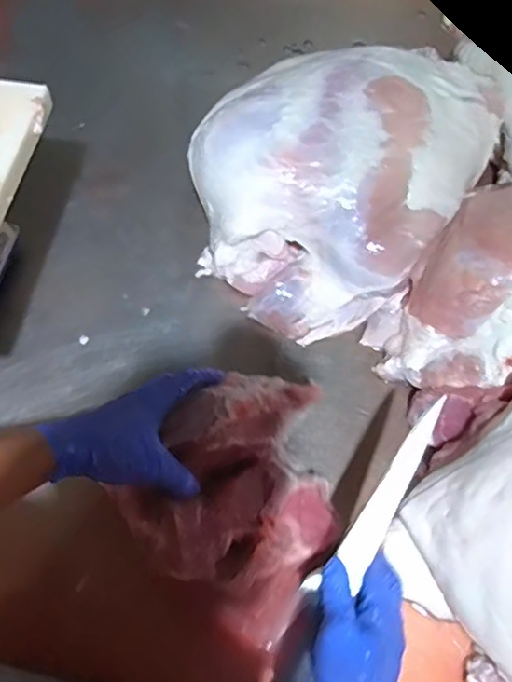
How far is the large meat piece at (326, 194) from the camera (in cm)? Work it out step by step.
Opposite edges: (187, 154), (493, 154)
Actual size ≈ 35.7 cm
Size in pixels = 493 − 187 = 306 px
Focal length ≈ 590 px
Depth = focal length × actual size / size in pixels = 590 × 35.7 / 306 = 68.8 cm
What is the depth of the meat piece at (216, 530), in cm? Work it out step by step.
Opposite edges: (315, 384), (167, 576)
Actual size ≈ 21.8 cm
Size in pixels = √((315 − 167)² + (576 − 384)²) = 242 px
Depth = focal length × actual size / size in pixels = 590 × 21.8 / 242 = 53.1 cm
